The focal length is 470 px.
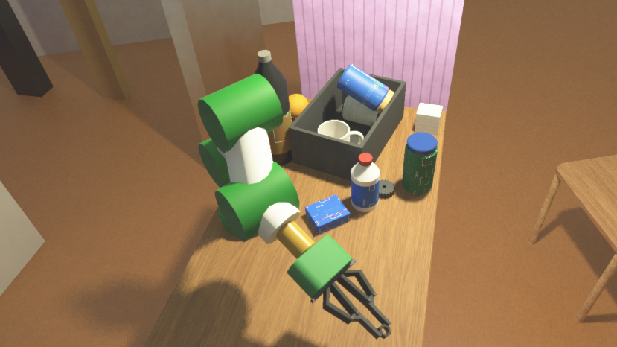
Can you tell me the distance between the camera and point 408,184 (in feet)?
3.691

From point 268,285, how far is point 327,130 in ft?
1.520

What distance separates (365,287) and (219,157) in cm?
37.6

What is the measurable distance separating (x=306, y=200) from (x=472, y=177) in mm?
1520

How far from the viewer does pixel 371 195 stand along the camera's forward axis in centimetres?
107.5

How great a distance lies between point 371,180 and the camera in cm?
104.4

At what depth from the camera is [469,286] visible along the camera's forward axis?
196.8 cm

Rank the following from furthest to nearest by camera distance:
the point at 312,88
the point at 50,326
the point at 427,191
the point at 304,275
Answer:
the point at 50,326
the point at 312,88
the point at 427,191
the point at 304,275

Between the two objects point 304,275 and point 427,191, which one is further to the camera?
point 427,191

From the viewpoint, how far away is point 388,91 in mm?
1214

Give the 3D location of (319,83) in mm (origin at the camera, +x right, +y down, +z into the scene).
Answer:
(42, -335, 1751)

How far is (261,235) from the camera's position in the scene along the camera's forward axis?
0.815 metres

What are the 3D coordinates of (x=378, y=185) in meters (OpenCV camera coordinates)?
(0.160, 0.026, 1.075)

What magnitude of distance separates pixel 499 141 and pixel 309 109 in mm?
1727

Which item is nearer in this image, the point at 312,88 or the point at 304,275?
the point at 304,275

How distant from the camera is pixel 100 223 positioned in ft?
7.807

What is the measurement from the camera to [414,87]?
1.656 meters
